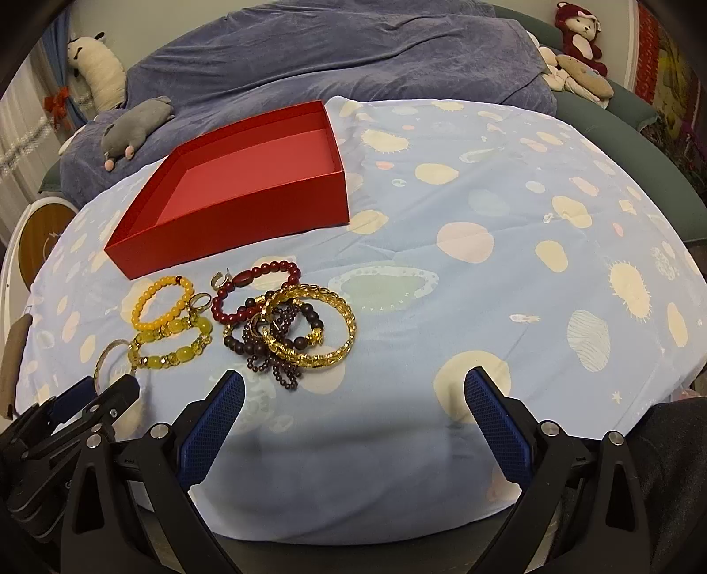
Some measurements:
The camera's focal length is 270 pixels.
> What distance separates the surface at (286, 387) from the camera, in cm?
14.4 cm
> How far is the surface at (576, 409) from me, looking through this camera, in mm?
115 mm
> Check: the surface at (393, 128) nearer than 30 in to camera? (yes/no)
Yes
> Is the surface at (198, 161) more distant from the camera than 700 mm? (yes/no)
No
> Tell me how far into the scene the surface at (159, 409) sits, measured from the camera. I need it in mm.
143 mm
